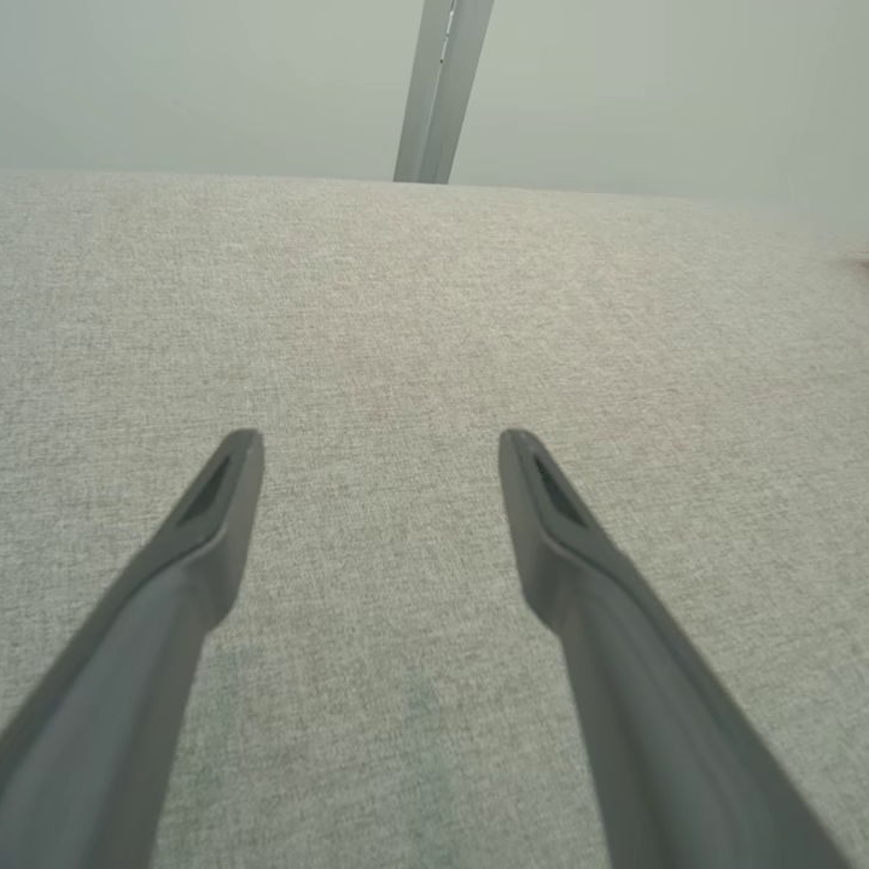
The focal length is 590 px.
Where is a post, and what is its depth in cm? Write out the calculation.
Position in the image: (442, 85)
Edges: (410, 84), (469, 95)
Size in pixels = sqrt((469 - 410)^2 + (95 - 84)^2) = 60 px
Real size: about 7.0 cm
Distance = focal length * real size / size in pixels = 590 * 7.0 / 60 = 68.8 cm
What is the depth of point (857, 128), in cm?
81.7
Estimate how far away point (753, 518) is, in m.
0.198
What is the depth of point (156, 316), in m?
0.227
